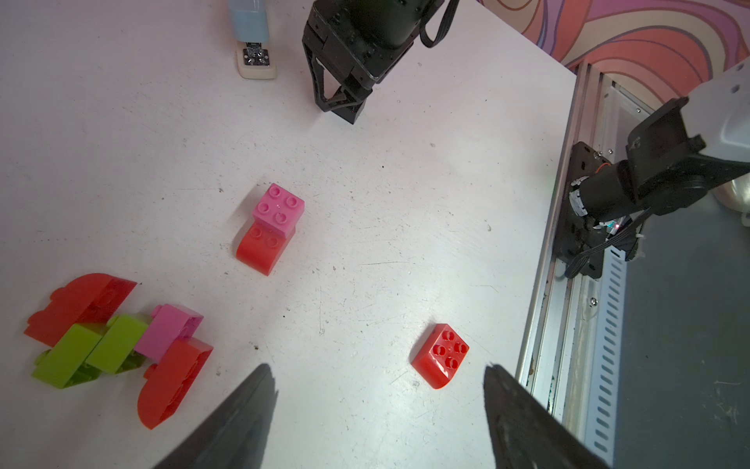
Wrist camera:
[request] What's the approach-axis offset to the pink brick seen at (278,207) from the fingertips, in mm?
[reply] 143 mm
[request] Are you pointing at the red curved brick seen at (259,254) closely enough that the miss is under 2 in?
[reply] no
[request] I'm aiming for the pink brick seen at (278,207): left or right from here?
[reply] left
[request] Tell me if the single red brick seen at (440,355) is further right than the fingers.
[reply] yes
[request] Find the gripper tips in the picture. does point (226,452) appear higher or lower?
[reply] lower
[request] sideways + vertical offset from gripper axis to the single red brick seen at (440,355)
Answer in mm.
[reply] 60 mm right, 117 mm down
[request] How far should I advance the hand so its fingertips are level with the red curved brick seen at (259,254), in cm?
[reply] 13.1 cm
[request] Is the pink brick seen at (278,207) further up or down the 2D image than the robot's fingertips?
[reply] up
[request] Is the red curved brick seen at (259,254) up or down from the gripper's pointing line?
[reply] down
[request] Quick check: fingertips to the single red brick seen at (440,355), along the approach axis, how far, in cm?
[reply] 10.5 cm
